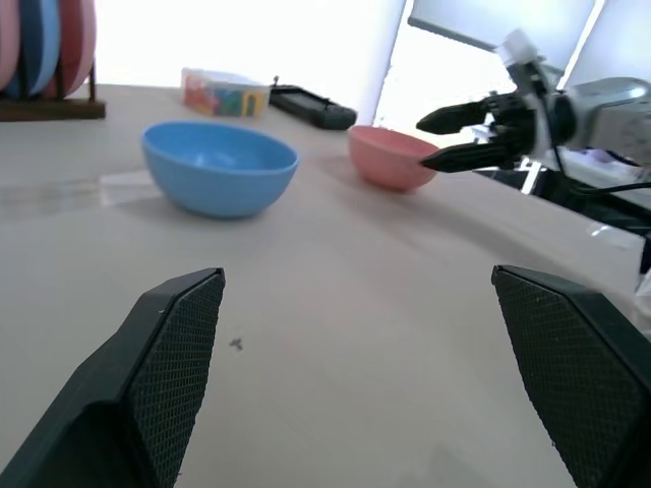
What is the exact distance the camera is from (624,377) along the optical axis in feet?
0.196

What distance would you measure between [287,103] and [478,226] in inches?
19.05

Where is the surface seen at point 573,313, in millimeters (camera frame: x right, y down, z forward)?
(45, 12, 71)

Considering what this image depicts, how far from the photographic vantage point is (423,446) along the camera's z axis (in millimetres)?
184

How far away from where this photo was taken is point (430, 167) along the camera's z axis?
0.444 m

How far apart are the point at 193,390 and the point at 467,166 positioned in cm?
40.1

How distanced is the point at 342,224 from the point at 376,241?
4.0cm

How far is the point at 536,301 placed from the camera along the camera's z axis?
8.2 cm

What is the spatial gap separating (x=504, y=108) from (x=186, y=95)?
0.534 meters

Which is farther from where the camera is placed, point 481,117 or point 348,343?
point 481,117

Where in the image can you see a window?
[488, 40]

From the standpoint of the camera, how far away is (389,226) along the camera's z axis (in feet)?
1.330

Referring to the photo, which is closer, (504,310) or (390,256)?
(504,310)

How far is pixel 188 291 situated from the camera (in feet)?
0.273

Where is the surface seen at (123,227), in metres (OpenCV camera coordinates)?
(-0.151, -0.014, 0.299)

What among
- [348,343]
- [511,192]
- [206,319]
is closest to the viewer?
[206,319]

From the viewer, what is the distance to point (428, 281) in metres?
0.324

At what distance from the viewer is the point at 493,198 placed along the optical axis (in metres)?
0.587
